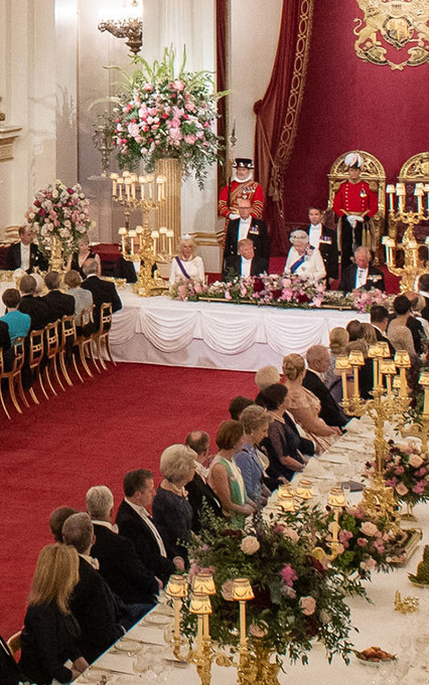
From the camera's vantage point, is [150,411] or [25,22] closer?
[150,411]

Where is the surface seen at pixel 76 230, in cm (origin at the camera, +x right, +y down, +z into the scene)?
(-154, -124, 1774)

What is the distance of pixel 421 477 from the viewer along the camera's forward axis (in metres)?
9.07

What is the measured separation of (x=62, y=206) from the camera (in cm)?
1778

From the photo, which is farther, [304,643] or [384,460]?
[384,460]

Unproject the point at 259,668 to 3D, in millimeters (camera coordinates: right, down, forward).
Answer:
(187, 1351, 6809)

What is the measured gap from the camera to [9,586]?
10467 mm

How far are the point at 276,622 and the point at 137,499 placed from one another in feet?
7.68

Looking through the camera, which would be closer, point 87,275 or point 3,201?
point 87,275

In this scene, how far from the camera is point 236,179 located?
18.9m

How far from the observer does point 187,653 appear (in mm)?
7374

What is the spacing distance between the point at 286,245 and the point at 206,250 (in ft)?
5.57

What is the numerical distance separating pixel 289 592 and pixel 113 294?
32.4 ft

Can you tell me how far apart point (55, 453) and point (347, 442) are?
3374mm

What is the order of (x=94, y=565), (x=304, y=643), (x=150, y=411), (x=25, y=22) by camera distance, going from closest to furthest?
(x=304, y=643)
(x=94, y=565)
(x=150, y=411)
(x=25, y=22)

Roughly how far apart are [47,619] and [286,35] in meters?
15.1

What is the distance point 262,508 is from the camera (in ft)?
30.2

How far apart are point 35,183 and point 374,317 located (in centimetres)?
854

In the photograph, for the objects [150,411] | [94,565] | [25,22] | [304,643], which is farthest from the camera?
[25,22]

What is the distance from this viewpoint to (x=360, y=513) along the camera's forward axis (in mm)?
7832

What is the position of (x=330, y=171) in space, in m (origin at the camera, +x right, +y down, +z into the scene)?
(1.58, -2.33, 21.61)

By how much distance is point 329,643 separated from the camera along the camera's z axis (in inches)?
267

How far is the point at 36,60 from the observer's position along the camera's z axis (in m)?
20.5
